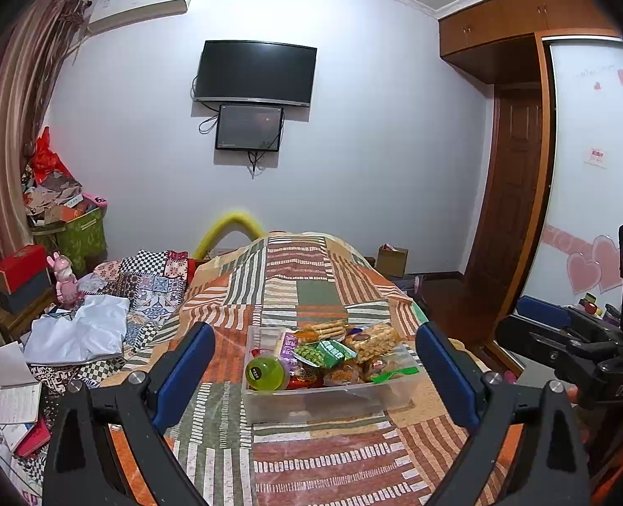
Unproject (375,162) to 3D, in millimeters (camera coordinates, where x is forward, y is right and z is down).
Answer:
(1711, 458, -655)

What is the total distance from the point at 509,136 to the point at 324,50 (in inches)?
67.48

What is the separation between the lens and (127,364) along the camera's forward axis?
1.172 ft

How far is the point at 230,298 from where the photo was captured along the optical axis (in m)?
0.627

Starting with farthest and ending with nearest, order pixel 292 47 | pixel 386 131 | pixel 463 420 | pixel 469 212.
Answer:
pixel 469 212 → pixel 386 131 → pixel 292 47 → pixel 463 420

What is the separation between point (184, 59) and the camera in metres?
1.136

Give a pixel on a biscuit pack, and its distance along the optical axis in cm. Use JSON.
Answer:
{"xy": [321, 329], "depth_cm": 36.4}

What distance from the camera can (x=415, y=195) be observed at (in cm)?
188.7

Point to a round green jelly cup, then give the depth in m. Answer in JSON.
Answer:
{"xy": [265, 372], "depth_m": 0.279}

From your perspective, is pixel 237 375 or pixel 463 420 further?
pixel 237 375

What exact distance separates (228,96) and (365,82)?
93.7 cm

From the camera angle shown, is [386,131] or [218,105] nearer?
[218,105]

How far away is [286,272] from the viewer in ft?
2.352

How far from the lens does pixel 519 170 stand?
1514 millimetres

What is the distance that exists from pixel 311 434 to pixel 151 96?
186.0 centimetres

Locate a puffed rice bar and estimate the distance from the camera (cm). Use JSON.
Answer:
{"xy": [376, 341], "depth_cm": 35.2}

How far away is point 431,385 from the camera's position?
0.373m

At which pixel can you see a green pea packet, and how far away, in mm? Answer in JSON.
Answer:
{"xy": [324, 354], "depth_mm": 326}

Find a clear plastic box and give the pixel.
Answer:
[328,403]

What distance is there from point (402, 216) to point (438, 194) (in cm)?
40.5

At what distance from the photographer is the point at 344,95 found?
148.0 centimetres

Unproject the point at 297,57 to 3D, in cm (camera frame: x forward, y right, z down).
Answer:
(126.0, -9.4, -123.3)

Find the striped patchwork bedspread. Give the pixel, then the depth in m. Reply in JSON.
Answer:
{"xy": [316, 467], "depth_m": 0.229}
